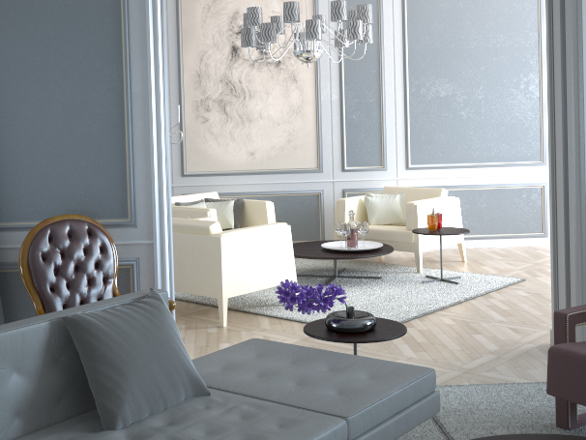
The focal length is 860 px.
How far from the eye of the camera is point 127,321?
262cm

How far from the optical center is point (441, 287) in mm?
6258

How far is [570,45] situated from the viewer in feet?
14.0

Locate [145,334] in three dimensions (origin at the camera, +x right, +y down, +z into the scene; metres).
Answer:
(-0.45, 0.35, 2.64)

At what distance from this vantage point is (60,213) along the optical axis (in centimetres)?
412

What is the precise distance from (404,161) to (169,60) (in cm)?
234

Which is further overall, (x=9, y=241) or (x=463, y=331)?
(x=463, y=331)

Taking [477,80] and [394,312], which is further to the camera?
[477,80]

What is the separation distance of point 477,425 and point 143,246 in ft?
5.65

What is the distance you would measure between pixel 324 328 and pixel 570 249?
158 centimetres

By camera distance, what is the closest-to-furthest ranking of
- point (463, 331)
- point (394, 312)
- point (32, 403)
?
point (32, 403)
point (463, 331)
point (394, 312)

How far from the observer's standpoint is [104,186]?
412 cm

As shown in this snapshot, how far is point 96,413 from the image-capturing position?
262 cm

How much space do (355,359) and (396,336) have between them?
29 centimetres

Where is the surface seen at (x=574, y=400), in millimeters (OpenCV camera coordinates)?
(1016, 649, 3269)

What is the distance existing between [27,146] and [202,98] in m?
3.74

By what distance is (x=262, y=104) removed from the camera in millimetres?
7761

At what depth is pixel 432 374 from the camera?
3.04m

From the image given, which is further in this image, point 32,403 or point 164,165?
point 164,165

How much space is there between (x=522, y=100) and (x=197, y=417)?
6.13 meters

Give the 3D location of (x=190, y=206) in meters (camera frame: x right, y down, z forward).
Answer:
(-0.84, -0.11, 7.05)

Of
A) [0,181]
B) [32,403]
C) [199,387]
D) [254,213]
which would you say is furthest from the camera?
[254,213]

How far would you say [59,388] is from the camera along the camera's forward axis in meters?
2.56
